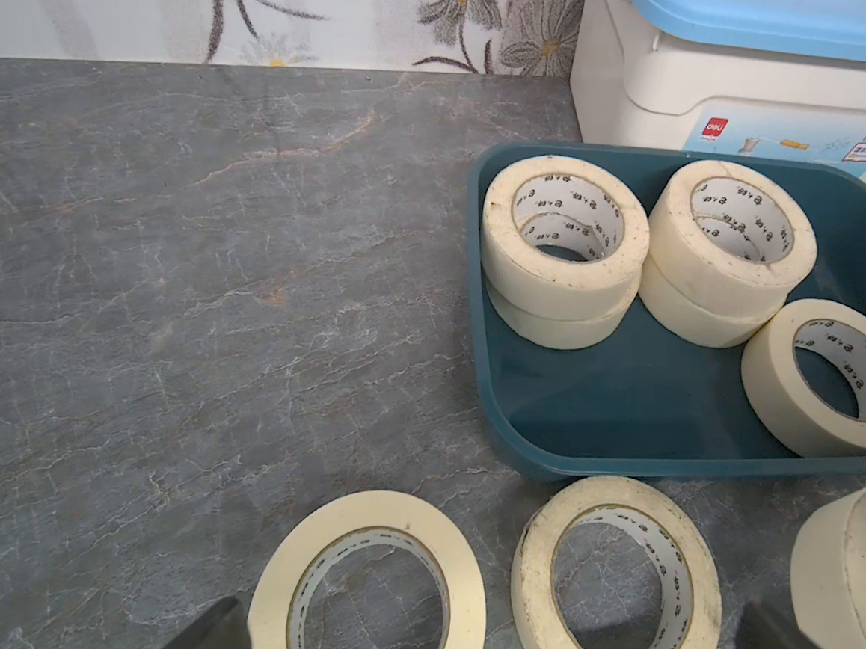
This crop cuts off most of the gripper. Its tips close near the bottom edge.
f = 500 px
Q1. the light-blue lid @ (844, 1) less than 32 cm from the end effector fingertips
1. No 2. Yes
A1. 1.

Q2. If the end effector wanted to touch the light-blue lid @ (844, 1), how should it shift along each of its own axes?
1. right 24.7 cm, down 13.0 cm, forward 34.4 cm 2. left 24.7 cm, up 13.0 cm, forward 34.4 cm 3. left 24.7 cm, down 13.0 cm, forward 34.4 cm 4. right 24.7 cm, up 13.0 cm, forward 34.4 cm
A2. 4.

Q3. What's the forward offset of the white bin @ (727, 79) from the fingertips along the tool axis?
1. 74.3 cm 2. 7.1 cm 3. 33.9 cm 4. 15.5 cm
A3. 3.

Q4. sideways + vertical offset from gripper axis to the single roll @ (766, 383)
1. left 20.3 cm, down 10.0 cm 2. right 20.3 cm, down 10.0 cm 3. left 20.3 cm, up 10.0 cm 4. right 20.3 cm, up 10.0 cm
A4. 2.

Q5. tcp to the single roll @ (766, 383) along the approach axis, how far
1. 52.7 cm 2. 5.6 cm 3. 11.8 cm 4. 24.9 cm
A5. 4.

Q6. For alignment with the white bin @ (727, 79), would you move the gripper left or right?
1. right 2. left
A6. 1.

